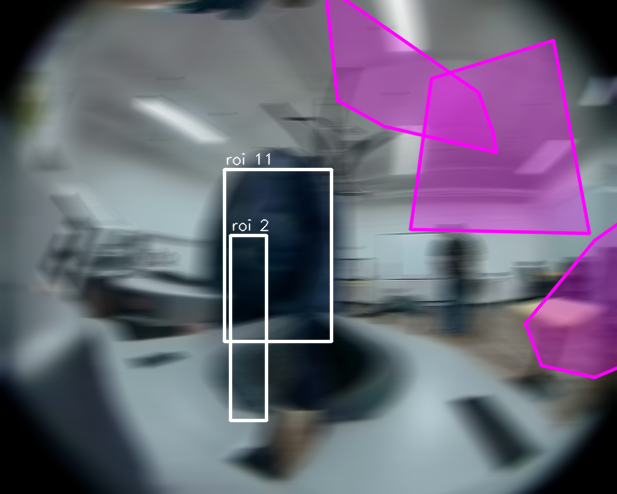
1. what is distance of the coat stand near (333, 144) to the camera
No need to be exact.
0.4m
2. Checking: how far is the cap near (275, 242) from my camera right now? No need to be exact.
0.1m
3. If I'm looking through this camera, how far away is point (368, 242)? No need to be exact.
3.6m
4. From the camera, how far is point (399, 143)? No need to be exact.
2.4m
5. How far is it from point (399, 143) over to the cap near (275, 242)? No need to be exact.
3.7m
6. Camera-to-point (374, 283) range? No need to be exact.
3.4m
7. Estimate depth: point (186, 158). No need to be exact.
2.3m
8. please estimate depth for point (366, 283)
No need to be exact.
2.7m
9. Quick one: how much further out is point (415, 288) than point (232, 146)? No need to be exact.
0.4m
